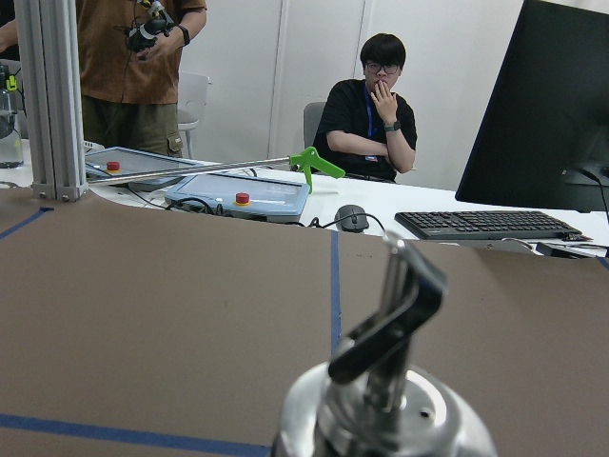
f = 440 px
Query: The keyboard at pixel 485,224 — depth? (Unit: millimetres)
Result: Roughly 1027 millimetres.
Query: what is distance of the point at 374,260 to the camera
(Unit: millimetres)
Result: Roughly 579 millimetres.
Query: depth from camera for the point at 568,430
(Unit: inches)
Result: Roughly 13.2 inches.
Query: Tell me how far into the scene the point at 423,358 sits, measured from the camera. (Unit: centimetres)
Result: Roughly 39.8 centimetres.
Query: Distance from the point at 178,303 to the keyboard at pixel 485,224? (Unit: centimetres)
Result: Roughly 81.0 centimetres.
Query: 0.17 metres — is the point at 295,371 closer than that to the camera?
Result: No.
